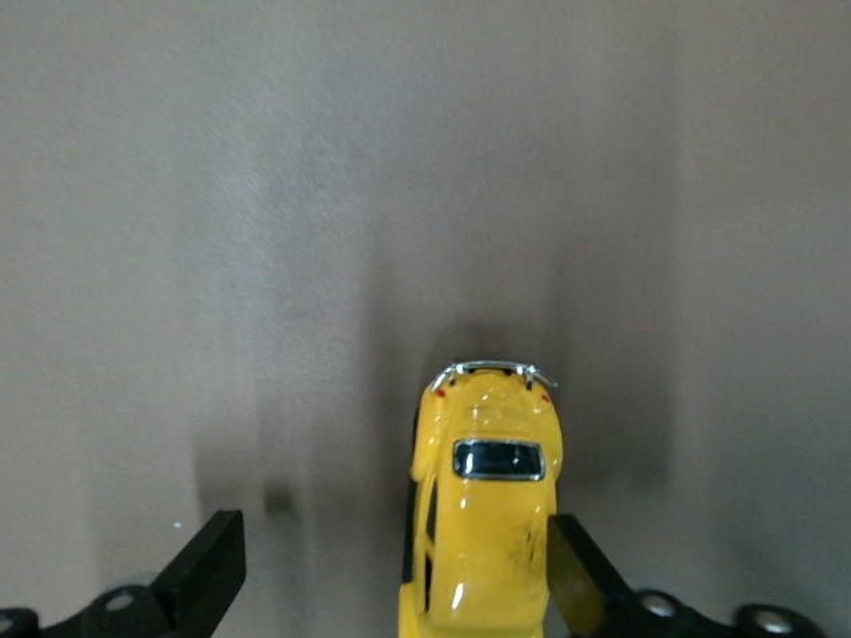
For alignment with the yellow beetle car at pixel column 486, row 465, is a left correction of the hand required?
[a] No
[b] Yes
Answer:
a
